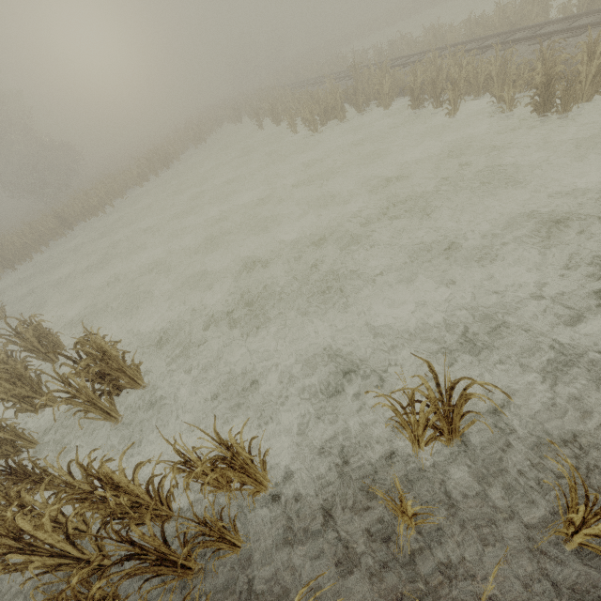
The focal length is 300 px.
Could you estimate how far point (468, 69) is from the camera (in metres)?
12.0

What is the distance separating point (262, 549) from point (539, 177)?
9.63 meters

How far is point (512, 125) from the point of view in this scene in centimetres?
990

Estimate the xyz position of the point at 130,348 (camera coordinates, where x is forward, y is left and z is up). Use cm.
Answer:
(857, 486, -138)

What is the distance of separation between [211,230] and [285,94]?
18928 millimetres

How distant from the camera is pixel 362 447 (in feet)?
14.2

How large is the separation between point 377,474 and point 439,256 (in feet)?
15.4

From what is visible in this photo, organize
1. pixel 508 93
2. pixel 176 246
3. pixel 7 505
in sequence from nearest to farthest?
1. pixel 7 505
2. pixel 508 93
3. pixel 176 246

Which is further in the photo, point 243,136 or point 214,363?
point 243,136

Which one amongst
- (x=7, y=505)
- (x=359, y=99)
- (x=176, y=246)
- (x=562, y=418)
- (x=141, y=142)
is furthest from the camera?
(x=141, y=142)

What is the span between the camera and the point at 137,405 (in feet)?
22.2

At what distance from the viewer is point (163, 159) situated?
85.2 ft

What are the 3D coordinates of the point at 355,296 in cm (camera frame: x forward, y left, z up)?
(675, -123, 9)

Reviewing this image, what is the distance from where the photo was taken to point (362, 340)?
18.9 ft

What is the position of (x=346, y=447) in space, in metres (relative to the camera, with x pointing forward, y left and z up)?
(4.42, -0.68, -2.16)

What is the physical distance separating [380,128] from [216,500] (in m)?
15.9

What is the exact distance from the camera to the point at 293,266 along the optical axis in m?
8.62

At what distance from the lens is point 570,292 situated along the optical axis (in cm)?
490

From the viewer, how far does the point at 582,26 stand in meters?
10.4

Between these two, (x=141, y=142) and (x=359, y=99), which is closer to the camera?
(x=359, y=99)

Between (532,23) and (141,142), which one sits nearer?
(532,23)
